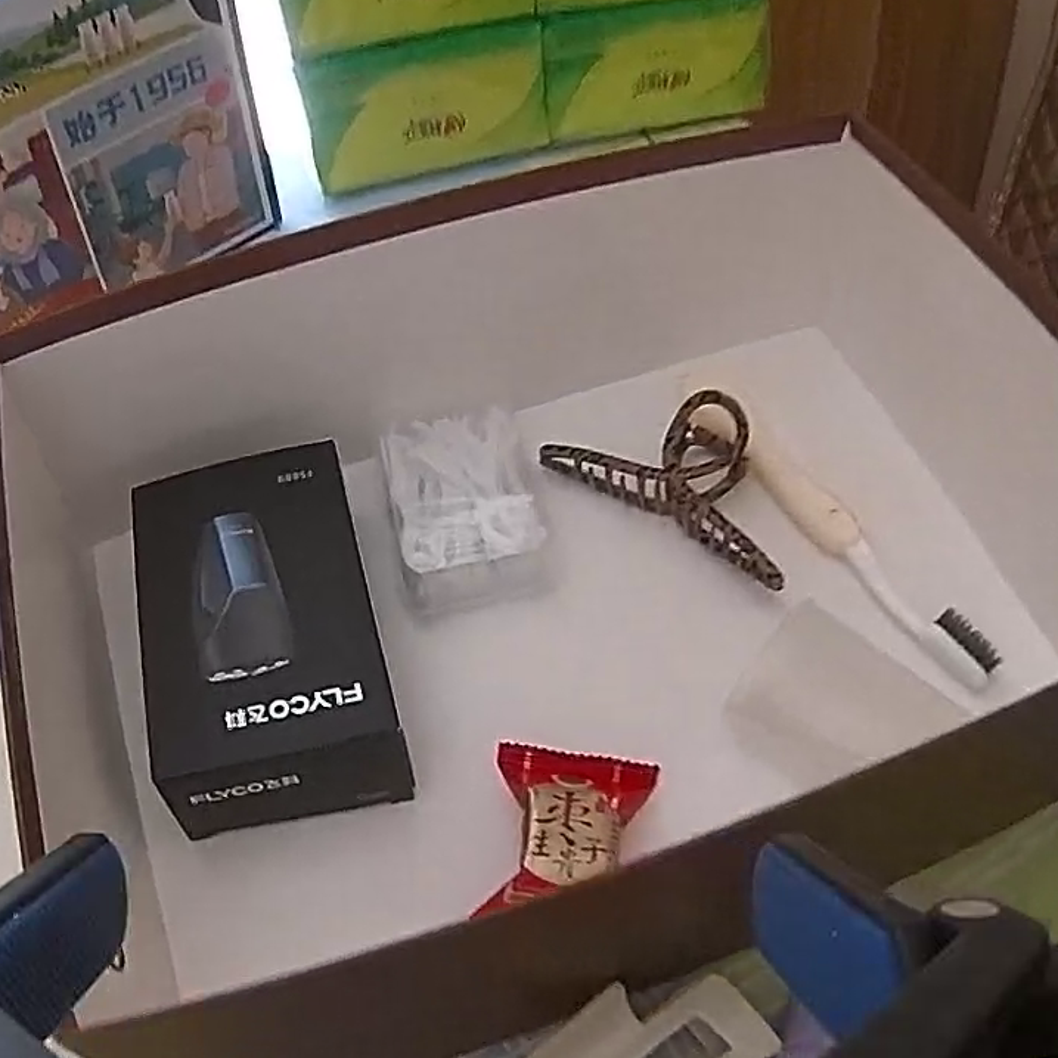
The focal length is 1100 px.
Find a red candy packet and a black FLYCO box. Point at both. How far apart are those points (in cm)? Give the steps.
Red candy packet: pixel (582, 803), depth ≈ 33.6 cm
Black FLYCO box: pixel (270, 716), depth ≈ 34.3 cm
Offset across the image ≈ 10.1 cm
Depth offset = 34.3 − 33.6 = 0.7 cm
Straight-line distance = √(offset across the image² + depth offset²) = √(10.1² + 0.7²) = 10.1 cm
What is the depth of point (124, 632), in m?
0.41
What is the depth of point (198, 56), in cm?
47.3
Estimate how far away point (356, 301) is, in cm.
39.6
